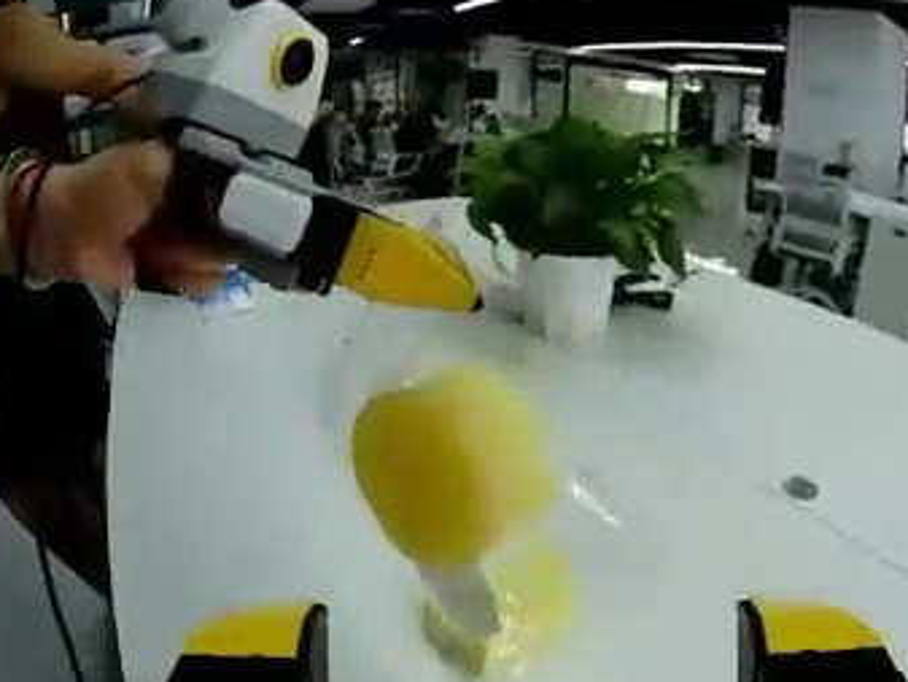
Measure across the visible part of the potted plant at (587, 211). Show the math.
Physical size ≈ 25.2 cm
Opposite edges: (519, 251), (673, 162)
Apparent size = √((673 − 519)² + (251 − 162)²) = 178 px
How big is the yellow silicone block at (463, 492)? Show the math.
Physical size ≈ 7.1 cm
Opposite edges: (427, 380), (484, 557)
Apparent size = √((484 − 427)² + (557 − 380)²) = 186 px
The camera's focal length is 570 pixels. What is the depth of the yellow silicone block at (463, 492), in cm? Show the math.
Depth = focal length × physical size / apparent size = 570 × 7.1 / 186 = 21.8 cm
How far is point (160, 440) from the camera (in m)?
0.545
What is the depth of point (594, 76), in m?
5.513
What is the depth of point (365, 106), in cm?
556.8
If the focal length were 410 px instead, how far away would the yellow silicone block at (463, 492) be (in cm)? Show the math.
Depth = focal length × physical size / apparent size = 410 × 7.1 / 186 = 15.7 cm
